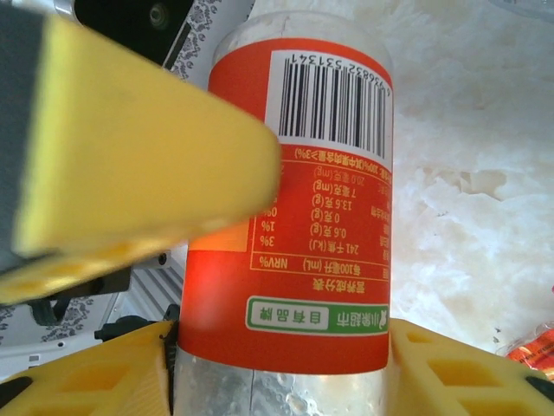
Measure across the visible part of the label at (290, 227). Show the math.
Physical span ≈ 7.5 cm
Edge pixels: (282, 371), (301, 39)
Span in the image = √((301 - 282)² + (371 - 39)²) = 333 px
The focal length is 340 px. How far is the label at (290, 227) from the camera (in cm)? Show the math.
Distance from the camera = focal length × physical span / span in the image = 340 × 7.5 / 333 = 7.7 cm
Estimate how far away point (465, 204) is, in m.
0.319
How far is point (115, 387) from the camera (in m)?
0.061
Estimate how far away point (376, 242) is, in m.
0.082
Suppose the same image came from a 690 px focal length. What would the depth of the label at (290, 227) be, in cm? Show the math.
Distance from the camera = focal length × physical span / span in the image = 690 × 7.5 / 333 = 15.5 cm
